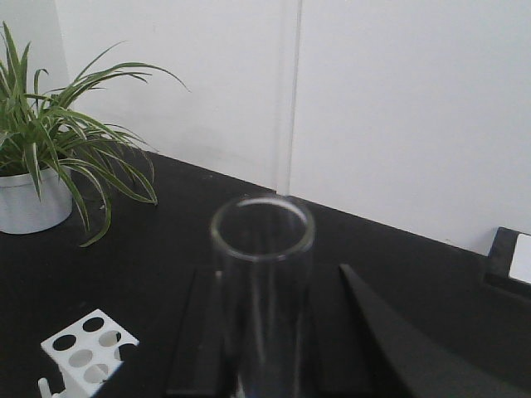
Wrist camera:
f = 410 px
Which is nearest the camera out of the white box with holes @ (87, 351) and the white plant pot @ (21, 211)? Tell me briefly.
Going with the white box with holes.
